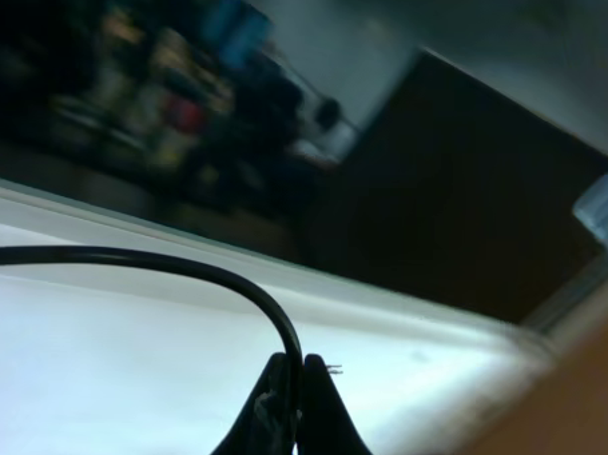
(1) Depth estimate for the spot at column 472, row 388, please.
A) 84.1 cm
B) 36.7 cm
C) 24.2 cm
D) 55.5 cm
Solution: A
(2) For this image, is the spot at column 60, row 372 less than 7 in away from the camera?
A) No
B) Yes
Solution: A
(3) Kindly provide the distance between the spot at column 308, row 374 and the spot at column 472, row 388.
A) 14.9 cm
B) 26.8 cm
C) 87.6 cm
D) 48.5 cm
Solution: C
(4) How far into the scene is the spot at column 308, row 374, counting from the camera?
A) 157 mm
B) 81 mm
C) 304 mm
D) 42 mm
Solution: B
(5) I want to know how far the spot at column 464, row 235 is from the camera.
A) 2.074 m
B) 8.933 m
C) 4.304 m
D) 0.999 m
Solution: D
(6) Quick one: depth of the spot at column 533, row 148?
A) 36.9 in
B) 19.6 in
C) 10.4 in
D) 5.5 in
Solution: A
